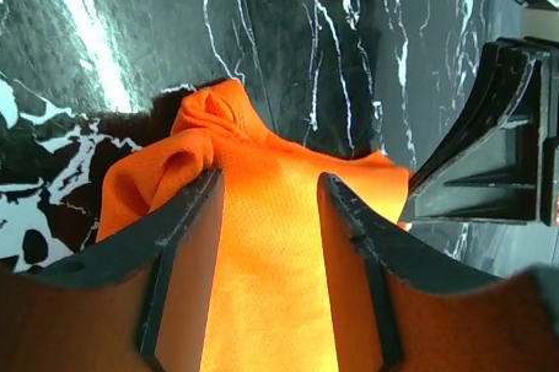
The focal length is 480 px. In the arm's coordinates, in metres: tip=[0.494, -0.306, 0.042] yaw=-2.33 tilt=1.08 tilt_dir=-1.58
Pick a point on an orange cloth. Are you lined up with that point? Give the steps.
Orange cloth: at (269, 357)
Spot straight below the gripper: (237, 176)
Offset right in the image ≈ 0.020 m
Offset up in the image ≈ -0.080 m
Image right, in the arm's axes = (cos(yaw), sin(yaw)) = (cos(-2.33), sin(-2.33)) = (-0.688, -0.725)
Image up, in the arm's axes = (-sin(yaw), cos(yaw)) = (0.725, -0.688)
Move = offset right × image right + offset up × image up = 0.020 × (-0.688, -0.725) + (-0.080) × (0.725, -0.688) = (-0.072, 0.041) m
Target = tip + move = (0.494, -0.306) + (-0.072, 0.041) = (0.422, -0.265) m
Length of the move = √((-0.072)² + 0.041²) = 0.083 m
Lined up (within 0.02 m)? 0.083 ≥ 0.02, so no
